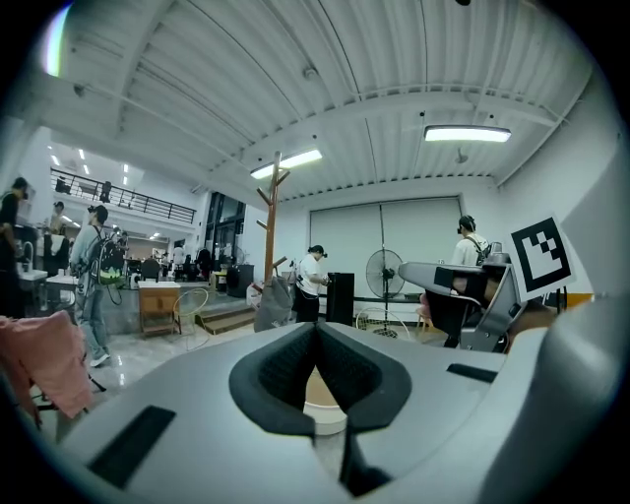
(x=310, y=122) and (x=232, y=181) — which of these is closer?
(x=310, y=122)

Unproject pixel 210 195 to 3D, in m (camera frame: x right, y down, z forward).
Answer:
(-5.625, -2.980, 6.723)

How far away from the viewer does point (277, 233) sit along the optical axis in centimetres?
447.0

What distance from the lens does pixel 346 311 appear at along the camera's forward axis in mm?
2662

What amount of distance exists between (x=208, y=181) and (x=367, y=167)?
3.432m

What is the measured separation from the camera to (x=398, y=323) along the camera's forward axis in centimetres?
296.8

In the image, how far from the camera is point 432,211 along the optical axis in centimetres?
293.7

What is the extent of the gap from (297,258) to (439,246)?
360.0 cm

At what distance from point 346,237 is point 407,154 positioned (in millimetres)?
2301

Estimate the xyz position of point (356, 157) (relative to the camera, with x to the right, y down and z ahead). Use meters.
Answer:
(0.759, -1.729, 2.416)

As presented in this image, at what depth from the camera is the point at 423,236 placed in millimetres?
3010

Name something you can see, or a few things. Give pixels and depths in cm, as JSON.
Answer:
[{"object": "stand", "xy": [270, 226], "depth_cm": 68.8}]

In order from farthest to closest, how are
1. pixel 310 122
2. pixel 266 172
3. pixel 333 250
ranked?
pixel 333 250 → pixel 266 172 → pixel 310 122

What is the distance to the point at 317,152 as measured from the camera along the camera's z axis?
6.043 feet

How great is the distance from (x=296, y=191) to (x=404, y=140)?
275.4 cm

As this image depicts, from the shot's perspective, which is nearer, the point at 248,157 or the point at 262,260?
the point at 248,157

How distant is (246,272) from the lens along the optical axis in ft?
13.486

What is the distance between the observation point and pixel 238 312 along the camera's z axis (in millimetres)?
3079
